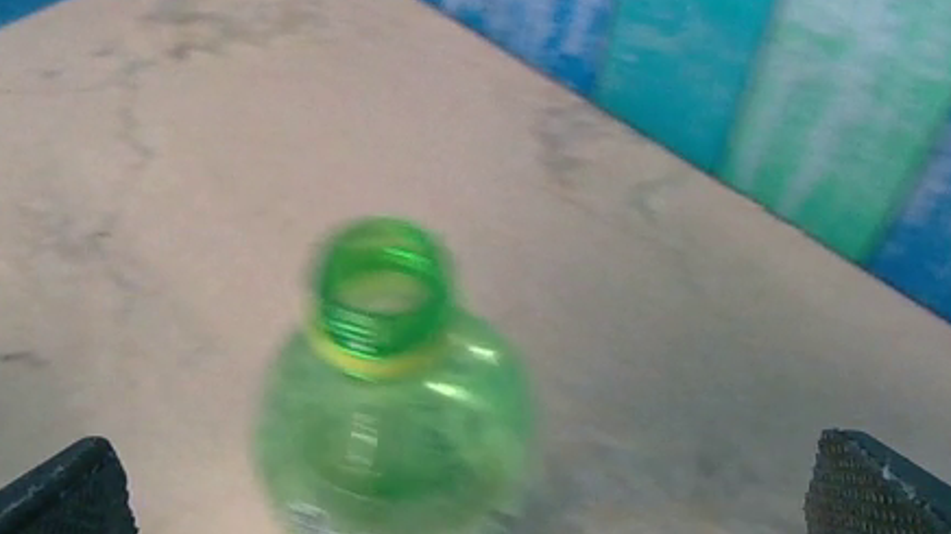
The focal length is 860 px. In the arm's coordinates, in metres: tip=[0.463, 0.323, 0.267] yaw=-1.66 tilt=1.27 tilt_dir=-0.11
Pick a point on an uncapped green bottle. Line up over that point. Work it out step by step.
Uncapped green bottle: pixel (398, 478)
Where the gripper would land: below the image
Offset right in the image ≈ -0.012 m
Offset up in the image ≈ 0.038 m
Image right, in the arm's axes = (cos(yaw), sin(yaw)) = (cos(-1.66), sin(-1.66)) = (-0.089, -0.996)
Image up, in the arm's axes = (-sin(yaw), cos(yaw)) = (0.996, -0.089)
Move = offset right × image right + offset up × image up = -0.012 × (-0.089, -0.996) + 0.038 × (0.996, -0.089) = (0.039, 0.009) m
Goal = tip + move = (0.463, 0.323) + (0.039, 0.009) = (0.502, 0.332) m
Distance to move = √(0.039² + 0.009²) = 0.040 m
Lined up before moving (within 0.02 m)? 0.040 ≥ 0.02, so no
